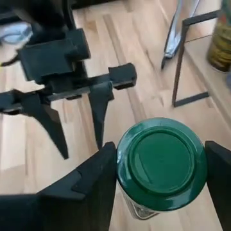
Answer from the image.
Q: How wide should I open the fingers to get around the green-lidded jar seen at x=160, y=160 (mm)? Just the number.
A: 42
